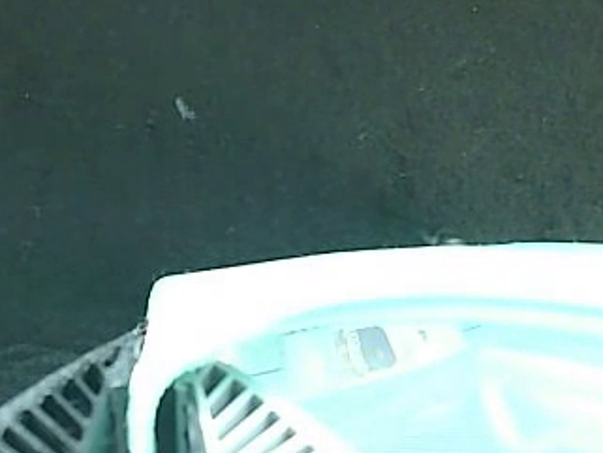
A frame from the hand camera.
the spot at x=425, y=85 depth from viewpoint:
0.303 metres
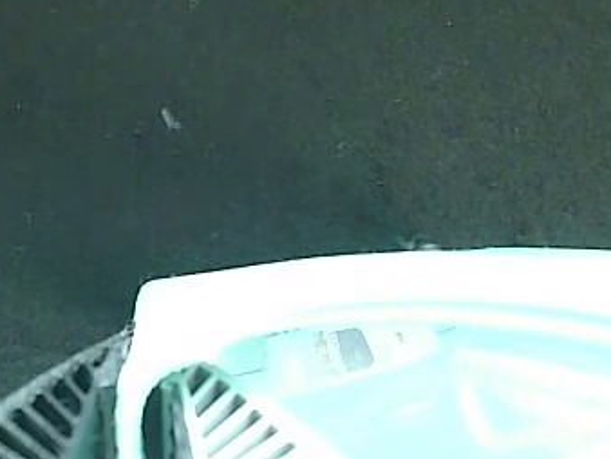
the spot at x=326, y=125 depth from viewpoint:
0.289 metres
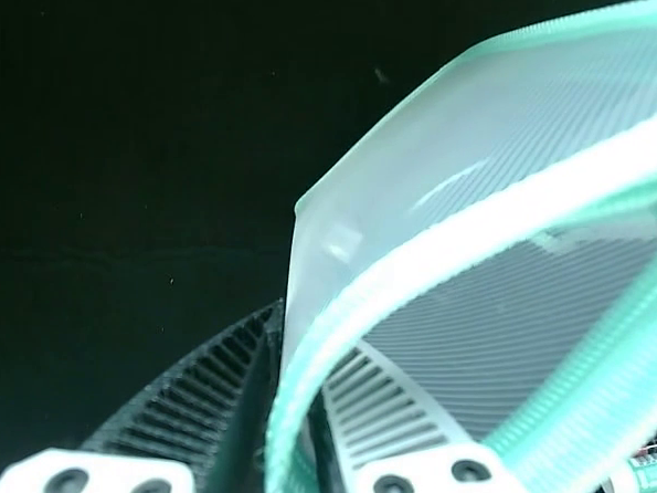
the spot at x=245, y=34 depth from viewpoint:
0.261 metres
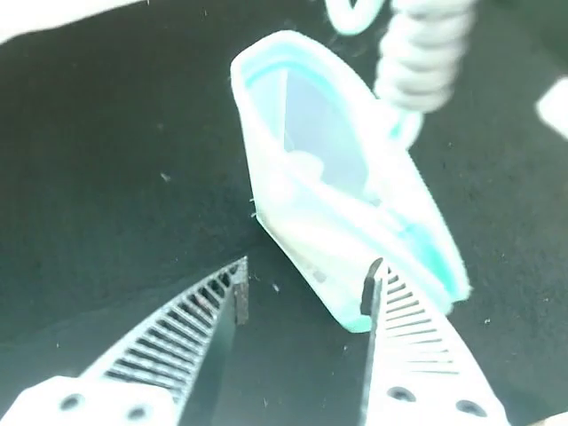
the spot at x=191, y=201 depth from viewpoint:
0.355 metres
